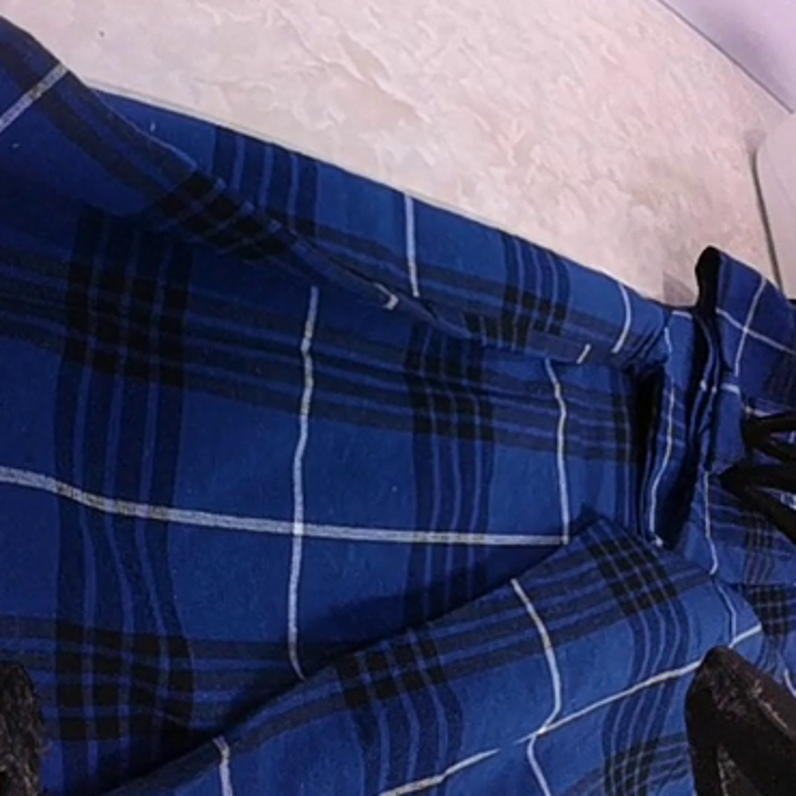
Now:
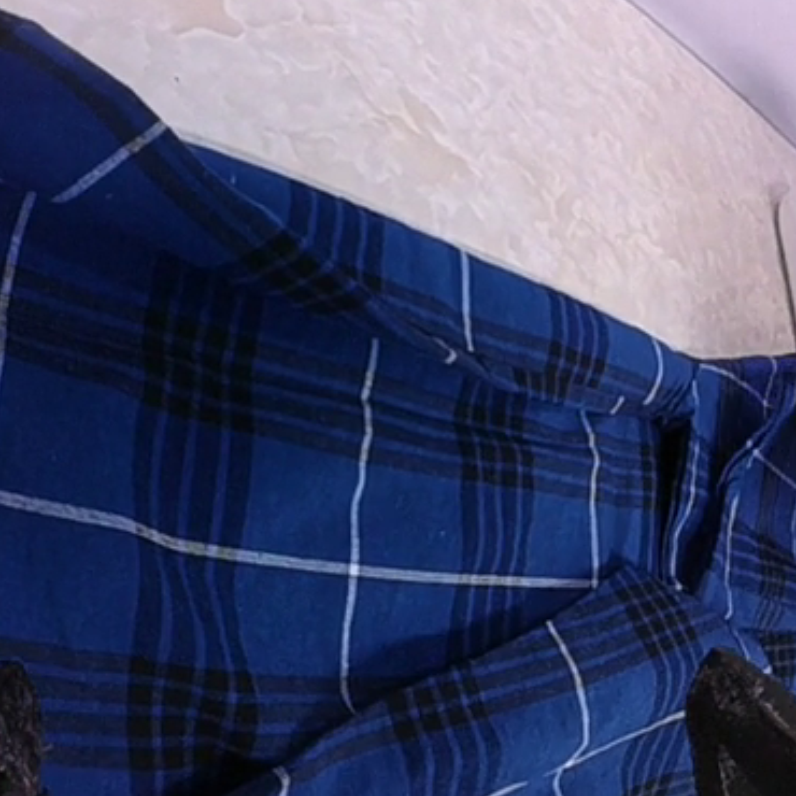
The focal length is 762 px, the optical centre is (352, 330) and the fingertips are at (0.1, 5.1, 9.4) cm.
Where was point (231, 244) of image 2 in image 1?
[143, 188]
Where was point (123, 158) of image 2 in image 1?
[26, 105]
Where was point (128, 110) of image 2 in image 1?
[27, 56]
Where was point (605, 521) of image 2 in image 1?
[575, 474]
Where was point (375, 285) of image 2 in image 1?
[307, 229]
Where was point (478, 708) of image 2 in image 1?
[437, 673]
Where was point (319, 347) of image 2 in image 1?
[254, 297]
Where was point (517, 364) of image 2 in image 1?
[469, 310]
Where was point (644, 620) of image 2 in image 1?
[619, 577]
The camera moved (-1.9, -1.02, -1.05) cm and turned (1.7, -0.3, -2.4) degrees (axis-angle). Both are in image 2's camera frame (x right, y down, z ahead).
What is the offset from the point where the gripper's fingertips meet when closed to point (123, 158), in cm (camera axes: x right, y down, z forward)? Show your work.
Match in image 1: (26, 105)
Lens distortion: too large to triangulate
Depth by eye ≈ 18.2 cm
Right of the camera ≈ -5.8 cm
Down from the camera ≈ -4.3 cm
From the fingertips = (right, down, depth) - fingertips = (-5.8, -4.3, 18.2) - (0.1, 5.1, 9.4) = (-5.9, -9.4, 8.8) cm
Between the fingers? no
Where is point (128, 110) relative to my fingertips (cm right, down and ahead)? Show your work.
Match in image 1: (27, 56)
Lens distortion: too large to triangulate
Depth by eye ≈ 17.7 cm
Right of the camera ≈ -5.5 cm
Down from the camera ≈ -5.4 cm
From the fingertips = (right, down, depth) - fingertips = (-5.5, -5.4, 17.7) - (0.1, 5.1, 9.4) = (-5.6, -10.5, 8.3) cm
Between the fingers? no
